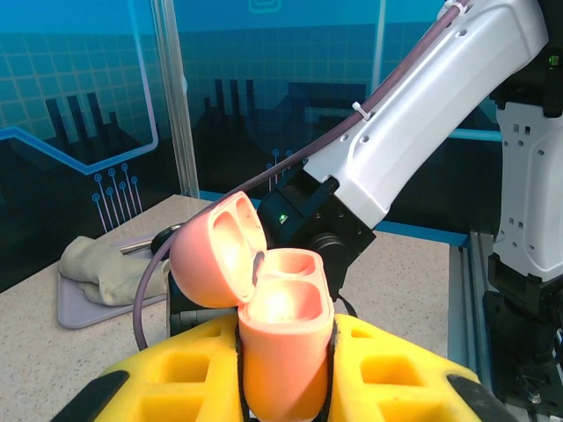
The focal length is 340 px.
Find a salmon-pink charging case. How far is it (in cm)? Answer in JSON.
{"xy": [283, 338], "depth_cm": 6.6}
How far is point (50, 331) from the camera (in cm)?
50.1
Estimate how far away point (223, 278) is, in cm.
6.6
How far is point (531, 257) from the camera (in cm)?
35.9
